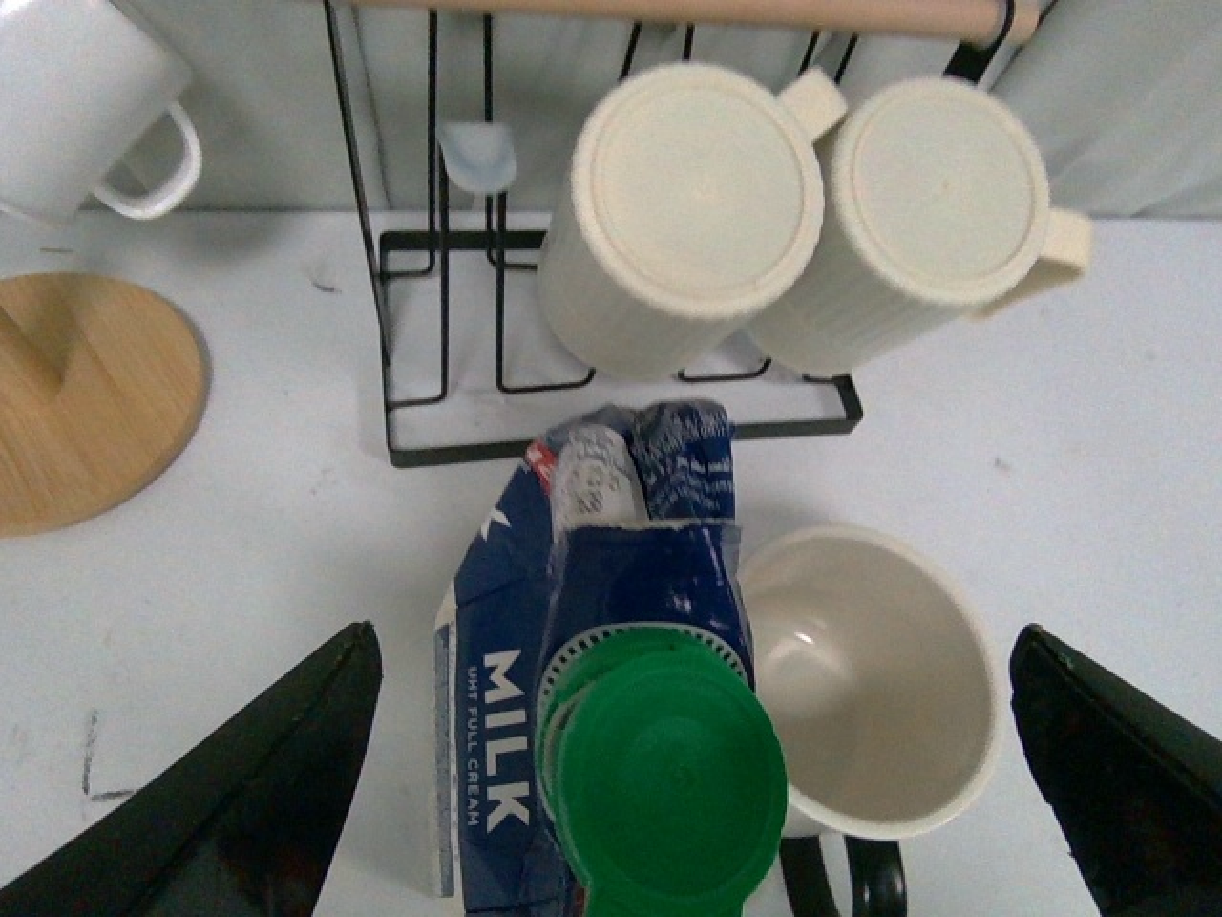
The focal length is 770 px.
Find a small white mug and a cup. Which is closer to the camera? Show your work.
Small white mug: pixel (86, 106), depth ≈ 22.3 cm
Cup: pixel (879, 669), depth ≈ 29.2 cm
Comparison: 22.3 < 29.2
Closer: small white mug
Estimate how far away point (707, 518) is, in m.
0.117
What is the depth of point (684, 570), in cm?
10.8
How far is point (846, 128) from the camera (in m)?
0.232
